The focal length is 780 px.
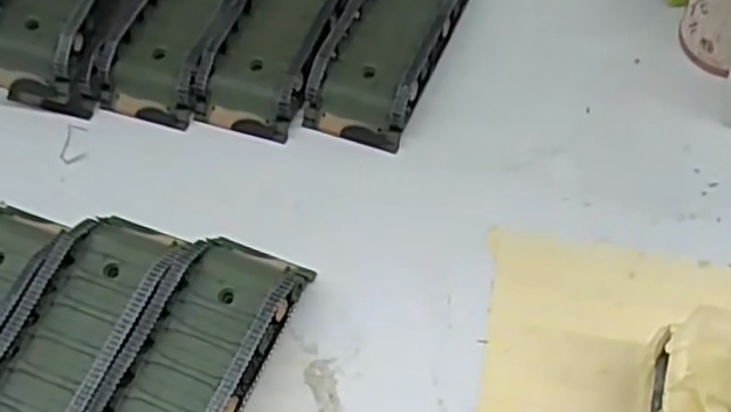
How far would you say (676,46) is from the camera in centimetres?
33.3

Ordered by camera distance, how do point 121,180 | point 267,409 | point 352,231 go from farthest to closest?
point 121,180 > point 352,231 > point 267,409

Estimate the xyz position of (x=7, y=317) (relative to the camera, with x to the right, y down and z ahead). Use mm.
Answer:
(-127, 40, 281)

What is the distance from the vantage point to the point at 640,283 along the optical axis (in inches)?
11.09

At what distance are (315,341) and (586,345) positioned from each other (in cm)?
9.7

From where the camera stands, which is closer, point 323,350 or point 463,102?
point 323,350

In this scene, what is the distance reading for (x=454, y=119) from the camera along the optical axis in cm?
33.0

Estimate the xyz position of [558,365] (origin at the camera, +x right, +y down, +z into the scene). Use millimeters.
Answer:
(67, 56, 268)

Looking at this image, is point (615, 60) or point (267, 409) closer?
point (267, 409)

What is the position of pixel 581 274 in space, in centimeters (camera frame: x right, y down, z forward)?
(8.0, 2.5, 28.6)

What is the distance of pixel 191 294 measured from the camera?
282mm

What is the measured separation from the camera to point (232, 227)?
318 mm

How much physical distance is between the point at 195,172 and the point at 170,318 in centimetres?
7.9

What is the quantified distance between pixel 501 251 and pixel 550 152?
51 mm

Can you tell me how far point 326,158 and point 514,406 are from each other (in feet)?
0.42

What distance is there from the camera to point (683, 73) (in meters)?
0.33

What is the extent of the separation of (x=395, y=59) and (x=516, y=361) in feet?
0.45

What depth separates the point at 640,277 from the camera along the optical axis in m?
0.28

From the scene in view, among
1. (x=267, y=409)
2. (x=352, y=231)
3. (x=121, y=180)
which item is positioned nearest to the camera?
(x=267, y=409)

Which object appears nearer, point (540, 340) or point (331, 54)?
point (540, 340)

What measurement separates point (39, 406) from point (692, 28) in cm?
28.9

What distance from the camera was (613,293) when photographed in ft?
0.92

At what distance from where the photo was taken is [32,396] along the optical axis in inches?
10.73
